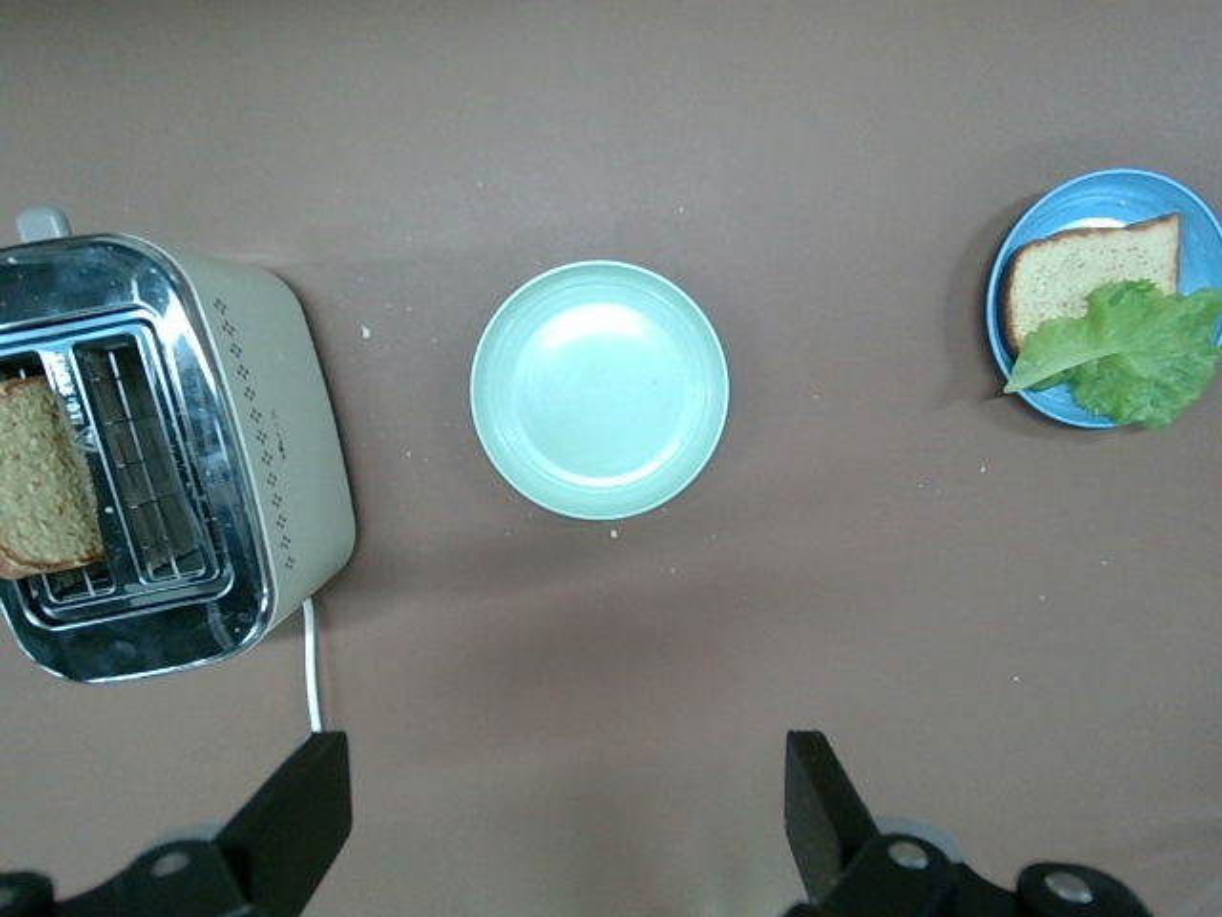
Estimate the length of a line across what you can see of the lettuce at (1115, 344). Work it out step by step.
Physical size ≈ 10.7 cm
Edge pixels: (1107, 418), (1123, 281)
Size in pixels = √((1123 - 1107)² + (418 - 281)²) = 138 px
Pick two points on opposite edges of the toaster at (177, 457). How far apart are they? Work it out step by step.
Physical size ≈ 24.1 cm
Edge pixels: (177, 249), (177, 669)
Size in pixels = 669 - 249 = 420 px
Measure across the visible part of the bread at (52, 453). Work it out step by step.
Physical size ≈ 10.1 cm
Edge pixels: (52, 390), (52, 570)
Size in pixels = 570 - 390 = 180 px
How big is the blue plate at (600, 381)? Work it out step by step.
Physical size ≈ 19.9 cm
Edge pixels: (470, 390), (728, 390)
Size in pixels = 728 - 470 = 258 px
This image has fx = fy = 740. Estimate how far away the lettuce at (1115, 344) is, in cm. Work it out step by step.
Depth = focal length × physical size / size in pixels = 740 × 10.7 / 138 = 57.4 cm
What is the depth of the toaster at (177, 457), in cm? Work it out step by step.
Depth = focal length × physical size / size in pixels = 740 × 24.1 / 420 = 42.5 cm
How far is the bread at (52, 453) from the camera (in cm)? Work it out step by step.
Depth = focal length × physical size / size in pixels = 740 × 10.1 / 180 = 41.5 cm
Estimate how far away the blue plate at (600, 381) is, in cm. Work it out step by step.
Depth = focal length × physical size / size in pixels = 740 × 19.9 / 258 = 57.1 cm
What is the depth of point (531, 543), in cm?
61.1
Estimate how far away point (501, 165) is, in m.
0.564
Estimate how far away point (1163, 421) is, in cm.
58.2
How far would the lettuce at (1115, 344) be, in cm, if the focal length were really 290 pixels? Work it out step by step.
Depth = focal length × physical size / size in pixels = 290 × 10.7 / 138 = 22.5 cm
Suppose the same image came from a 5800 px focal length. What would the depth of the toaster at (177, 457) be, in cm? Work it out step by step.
Depth = focal length × physical size / size in pixels = 5800 × 24.1 / 420 = 332.8 cm
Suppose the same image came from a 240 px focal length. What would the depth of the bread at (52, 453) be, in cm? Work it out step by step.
Depth = focal length × physical size / size in pixels = 240 × 10.1 / 180 = 13.5 cm
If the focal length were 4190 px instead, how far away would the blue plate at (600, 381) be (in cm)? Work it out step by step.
Depth = focal length × physical size / size in pixels = 4190 × 19.9 / 258 = 323.2 cm
